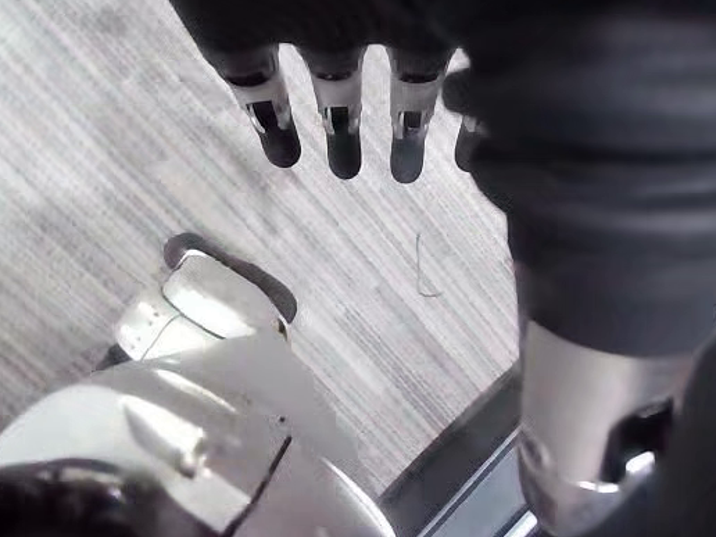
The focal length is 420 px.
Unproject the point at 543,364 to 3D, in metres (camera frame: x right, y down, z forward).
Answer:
(0.039, 0.020, 0.084)

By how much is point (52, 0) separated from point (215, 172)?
25.3 centimetres

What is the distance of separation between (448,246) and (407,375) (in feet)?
0.674

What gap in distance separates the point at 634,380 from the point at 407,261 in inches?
21.47

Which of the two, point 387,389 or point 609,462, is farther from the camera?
point 387,389

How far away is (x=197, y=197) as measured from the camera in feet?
1.834

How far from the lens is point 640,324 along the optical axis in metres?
0.068

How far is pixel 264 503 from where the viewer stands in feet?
0.373

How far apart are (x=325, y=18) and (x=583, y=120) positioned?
0.053 meters

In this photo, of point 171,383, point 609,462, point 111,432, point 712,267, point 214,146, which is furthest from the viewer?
point 214,146

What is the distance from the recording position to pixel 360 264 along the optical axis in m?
0.608

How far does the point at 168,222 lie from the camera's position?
0.556 m

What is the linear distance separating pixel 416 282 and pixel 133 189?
39.1 cm

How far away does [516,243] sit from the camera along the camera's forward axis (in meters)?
0.076

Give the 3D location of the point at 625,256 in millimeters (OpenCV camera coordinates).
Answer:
(41, -2, 62)

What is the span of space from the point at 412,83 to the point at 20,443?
14.5cm

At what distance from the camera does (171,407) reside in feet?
0.403

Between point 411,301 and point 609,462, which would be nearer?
point 609,462

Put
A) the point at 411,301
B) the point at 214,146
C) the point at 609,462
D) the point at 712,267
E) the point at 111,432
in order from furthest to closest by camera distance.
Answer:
the point at 411,301
the point at 214,146
the point at 111,432
the point at 609,462
the point at 712,267

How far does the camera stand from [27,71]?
1.681 ft

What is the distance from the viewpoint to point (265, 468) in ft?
0.402

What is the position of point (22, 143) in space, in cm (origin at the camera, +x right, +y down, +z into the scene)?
(-38.5, -14.4, 51.9)

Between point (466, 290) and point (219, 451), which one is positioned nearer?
point (219, 451)
